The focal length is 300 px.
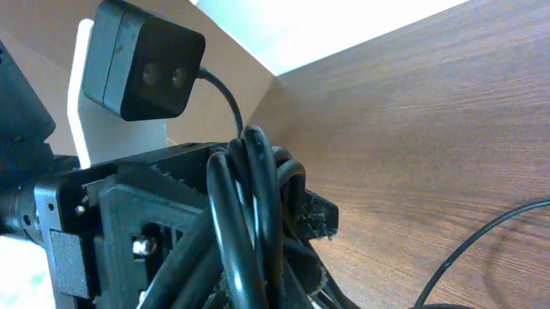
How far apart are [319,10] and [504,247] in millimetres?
629

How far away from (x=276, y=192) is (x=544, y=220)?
1.037ft

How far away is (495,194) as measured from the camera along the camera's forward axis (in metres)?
0.316

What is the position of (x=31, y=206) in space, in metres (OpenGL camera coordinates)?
(-0.120, -0.026, -0.141)

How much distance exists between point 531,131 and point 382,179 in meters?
0.179

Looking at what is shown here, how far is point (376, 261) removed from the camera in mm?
375

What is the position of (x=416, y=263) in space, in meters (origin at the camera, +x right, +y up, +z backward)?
(0.161, -0.123, -0.336)

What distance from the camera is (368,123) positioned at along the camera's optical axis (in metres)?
0.542

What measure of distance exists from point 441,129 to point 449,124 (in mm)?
12

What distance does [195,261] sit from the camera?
72 mm

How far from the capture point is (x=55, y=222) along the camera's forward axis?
10.6 centimetres

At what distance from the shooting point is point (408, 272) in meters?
0.337

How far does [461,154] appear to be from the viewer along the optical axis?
0.373 m

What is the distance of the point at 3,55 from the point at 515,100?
18.74 inches

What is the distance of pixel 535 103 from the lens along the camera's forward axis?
13.44 inches

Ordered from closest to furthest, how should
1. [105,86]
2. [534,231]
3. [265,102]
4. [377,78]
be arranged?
[105,86], [534,231], [377,78], [265,102]

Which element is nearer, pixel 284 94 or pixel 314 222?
pixel 314 222

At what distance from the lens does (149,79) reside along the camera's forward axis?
126 millimetres

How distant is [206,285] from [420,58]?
1.897 feet

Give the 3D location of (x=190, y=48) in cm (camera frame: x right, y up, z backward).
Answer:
(-4.0, 5.0, -13.8)

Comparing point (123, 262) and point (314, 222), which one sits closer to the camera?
point (123, 262)

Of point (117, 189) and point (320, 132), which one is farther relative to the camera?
point (320, 132)

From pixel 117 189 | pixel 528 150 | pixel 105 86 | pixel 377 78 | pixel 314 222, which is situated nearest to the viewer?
pixel 117 189
